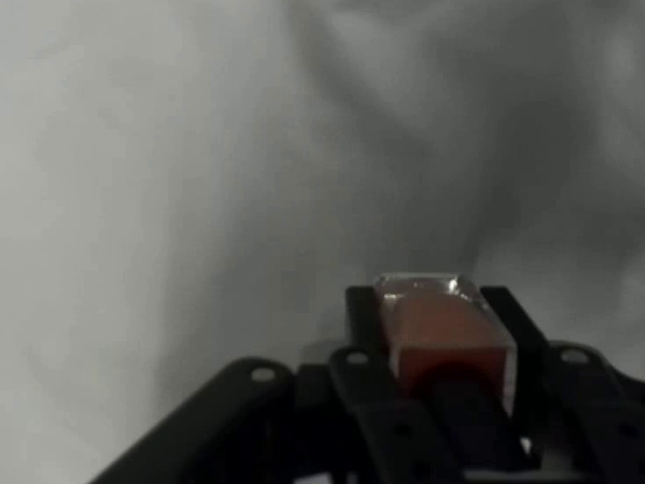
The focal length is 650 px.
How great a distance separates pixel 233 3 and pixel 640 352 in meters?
0.162

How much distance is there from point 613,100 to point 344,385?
0.405 feet

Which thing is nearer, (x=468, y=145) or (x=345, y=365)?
(x=345, y=365)

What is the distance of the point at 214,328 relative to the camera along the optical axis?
20.2 cm

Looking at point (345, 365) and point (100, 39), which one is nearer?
point (345, 365)

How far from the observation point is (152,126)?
18.5 cm

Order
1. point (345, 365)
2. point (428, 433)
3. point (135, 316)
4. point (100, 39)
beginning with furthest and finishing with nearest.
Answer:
point (135, 316) > point (100, 39) > point (345, 365) > point (428, 433)

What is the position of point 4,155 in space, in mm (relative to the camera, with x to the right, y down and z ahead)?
(-92, -25, 187)

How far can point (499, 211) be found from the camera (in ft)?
0.634

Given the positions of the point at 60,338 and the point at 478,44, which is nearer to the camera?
the point at 478,44

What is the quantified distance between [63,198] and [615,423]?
15.7cm

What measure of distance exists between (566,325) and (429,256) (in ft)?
0.161

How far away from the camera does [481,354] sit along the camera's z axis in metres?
0.133

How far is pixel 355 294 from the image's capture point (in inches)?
6.32

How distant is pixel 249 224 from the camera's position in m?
0.193

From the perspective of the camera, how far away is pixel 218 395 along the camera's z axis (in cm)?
11.3

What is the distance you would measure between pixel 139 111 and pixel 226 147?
0.087 feet

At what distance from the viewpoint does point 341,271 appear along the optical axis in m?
0.198

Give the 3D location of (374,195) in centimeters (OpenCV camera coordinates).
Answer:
(1.5, -1.4, 19.2)

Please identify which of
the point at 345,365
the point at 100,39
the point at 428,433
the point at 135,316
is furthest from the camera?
the point at 135,316

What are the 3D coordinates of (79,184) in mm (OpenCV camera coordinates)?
(-72, -17, 189)

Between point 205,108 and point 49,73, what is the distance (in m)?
0.045

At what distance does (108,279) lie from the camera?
0.648 feet
